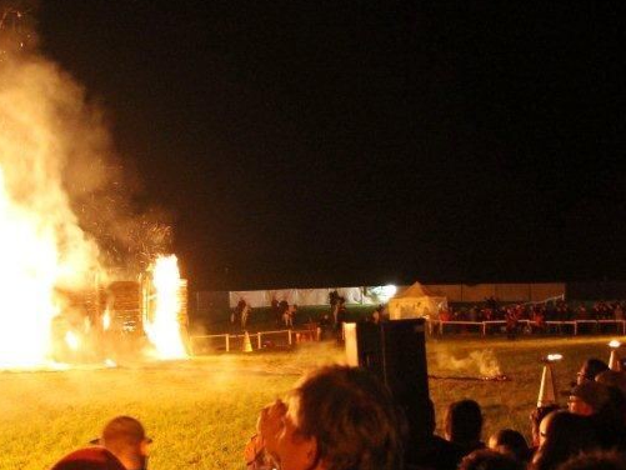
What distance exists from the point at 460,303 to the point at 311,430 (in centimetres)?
5245

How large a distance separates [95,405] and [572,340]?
19.7 m

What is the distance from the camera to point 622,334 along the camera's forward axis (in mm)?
34091

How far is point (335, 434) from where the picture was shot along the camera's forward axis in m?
2.44

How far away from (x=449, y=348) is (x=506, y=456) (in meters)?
25.5

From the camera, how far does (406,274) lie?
65.4 m

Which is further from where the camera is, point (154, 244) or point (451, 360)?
point (154, 244)

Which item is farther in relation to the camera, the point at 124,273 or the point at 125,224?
the point at 125,224

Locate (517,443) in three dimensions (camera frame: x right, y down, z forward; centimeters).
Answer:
(126, 128, 547)

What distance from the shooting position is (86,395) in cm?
1593

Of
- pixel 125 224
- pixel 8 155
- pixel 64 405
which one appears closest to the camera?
pixel 64 405

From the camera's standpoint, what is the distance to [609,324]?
118 feet

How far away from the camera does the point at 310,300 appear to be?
6495cm

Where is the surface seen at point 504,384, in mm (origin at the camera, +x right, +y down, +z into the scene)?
(3699, 2891, 17343)

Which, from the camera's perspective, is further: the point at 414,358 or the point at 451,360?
the point at 451,360

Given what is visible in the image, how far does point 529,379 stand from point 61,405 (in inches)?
358

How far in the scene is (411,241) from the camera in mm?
70169

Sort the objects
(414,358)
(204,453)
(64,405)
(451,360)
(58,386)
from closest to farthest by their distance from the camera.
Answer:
1. (414,358)
2. (204,453)
3. (64,405)
4. (58,386)
5. (451,360)

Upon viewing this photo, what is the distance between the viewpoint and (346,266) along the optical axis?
2682 inches

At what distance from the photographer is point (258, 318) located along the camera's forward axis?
52.5 metres

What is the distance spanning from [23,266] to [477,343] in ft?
49.4

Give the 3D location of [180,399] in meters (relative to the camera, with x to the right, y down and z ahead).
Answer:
(-2.28, 2.84, 15.47)

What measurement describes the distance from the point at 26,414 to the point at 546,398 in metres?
7.82
